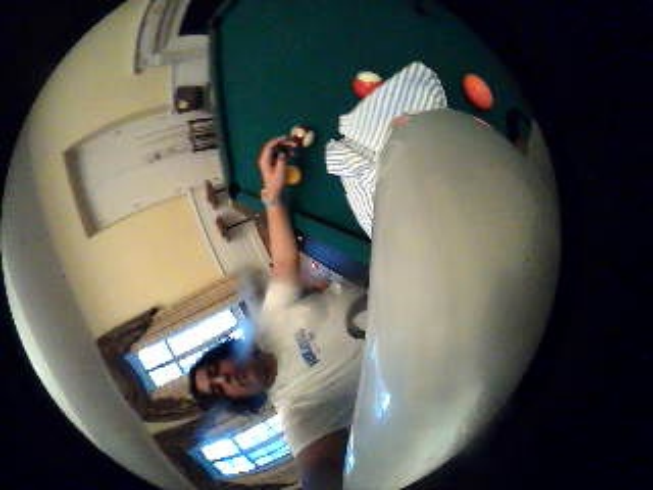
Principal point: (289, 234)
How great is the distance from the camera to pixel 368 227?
1.119 feet

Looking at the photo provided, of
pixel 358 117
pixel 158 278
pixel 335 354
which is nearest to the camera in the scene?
pixel 358 117

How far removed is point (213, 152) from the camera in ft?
7.584

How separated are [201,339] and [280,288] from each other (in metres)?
2.545

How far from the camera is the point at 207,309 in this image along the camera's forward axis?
1937 millimetres

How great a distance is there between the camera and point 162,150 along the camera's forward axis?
1816 millimetres

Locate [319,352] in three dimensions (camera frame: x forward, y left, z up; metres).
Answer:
(0.404, -0.090, -0.359)

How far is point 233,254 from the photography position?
246.3 cm

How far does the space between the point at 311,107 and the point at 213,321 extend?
111.60 inches

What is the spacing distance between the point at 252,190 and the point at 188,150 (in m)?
2.240

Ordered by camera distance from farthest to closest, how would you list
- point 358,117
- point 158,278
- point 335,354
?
point 158,278
point 335,354
point 358,117

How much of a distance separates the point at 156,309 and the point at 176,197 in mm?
1728

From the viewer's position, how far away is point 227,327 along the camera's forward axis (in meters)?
2.269

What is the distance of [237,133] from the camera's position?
2.092 feet

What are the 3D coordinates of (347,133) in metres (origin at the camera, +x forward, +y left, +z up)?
(0.285, -0.122, 0.212)

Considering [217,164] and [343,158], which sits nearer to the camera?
[343,158]

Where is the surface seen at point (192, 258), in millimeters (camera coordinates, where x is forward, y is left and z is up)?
(2127, 1454, -362)

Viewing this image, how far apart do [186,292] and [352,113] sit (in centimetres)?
264.5

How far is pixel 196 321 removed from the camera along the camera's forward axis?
183.8cm

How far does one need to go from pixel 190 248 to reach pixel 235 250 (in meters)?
0.709

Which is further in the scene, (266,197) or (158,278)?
(158,278)

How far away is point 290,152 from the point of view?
0.403 m

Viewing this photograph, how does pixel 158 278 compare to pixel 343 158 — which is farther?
pixel 158 278
